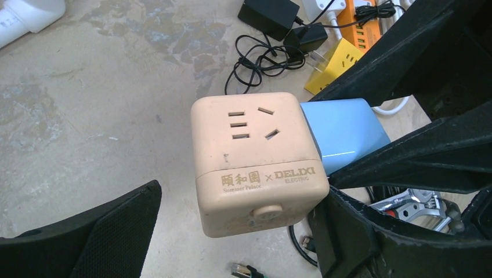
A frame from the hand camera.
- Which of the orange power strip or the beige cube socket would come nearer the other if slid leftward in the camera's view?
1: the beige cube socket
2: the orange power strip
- 2
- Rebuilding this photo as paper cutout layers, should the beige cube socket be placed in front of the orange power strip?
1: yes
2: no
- 1
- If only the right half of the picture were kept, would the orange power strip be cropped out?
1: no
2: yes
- 1
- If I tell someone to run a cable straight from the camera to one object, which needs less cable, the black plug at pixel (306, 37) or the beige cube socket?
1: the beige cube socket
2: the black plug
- 1
